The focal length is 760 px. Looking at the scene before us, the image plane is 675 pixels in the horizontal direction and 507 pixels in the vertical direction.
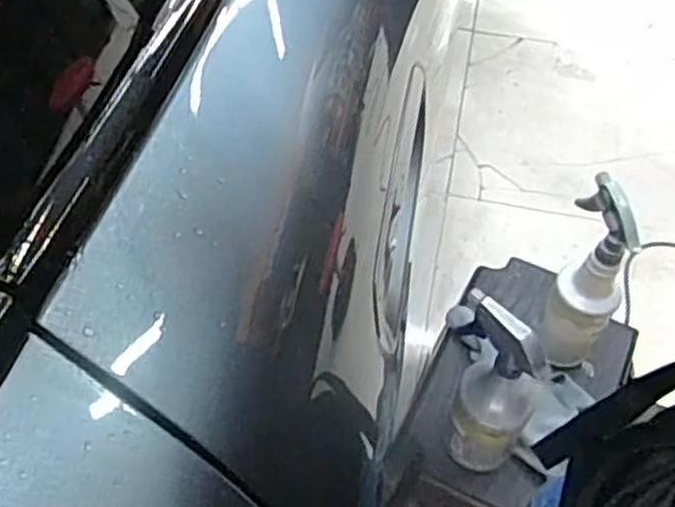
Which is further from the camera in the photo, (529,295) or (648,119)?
(648,119)

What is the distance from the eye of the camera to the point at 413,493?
1077 mm

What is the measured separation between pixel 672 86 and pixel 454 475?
5.046 feet

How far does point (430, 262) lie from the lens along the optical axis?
5.645ft

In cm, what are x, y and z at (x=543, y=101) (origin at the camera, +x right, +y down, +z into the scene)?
(55.5, -41.2, 206.9)

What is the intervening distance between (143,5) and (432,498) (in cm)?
80.9

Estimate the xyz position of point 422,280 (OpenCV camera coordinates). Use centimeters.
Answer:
(18.8, 6.0, 170.1)

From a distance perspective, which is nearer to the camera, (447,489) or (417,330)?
(447,489)

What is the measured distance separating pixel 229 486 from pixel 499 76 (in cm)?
198.6

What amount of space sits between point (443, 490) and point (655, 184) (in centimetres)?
116.7

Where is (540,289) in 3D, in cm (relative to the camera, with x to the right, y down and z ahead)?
(31.4, 5.6, 119.9)

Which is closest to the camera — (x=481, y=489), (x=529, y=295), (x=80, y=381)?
(x=80, y=381)

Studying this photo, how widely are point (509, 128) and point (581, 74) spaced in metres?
0.340

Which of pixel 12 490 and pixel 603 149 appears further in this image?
pixel 603 149

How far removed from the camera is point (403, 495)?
3.588ft

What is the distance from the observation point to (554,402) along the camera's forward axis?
1.033m

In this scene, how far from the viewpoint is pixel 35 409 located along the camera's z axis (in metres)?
0.268

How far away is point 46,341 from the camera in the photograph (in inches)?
11.03

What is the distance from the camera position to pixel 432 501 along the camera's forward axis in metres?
1.073

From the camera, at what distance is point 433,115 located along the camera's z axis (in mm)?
1996

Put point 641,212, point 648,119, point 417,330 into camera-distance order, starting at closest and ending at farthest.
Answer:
point 417,330 → point 641,212 → point 648,119

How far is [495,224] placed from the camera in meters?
1.805

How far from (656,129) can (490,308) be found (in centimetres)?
144.1
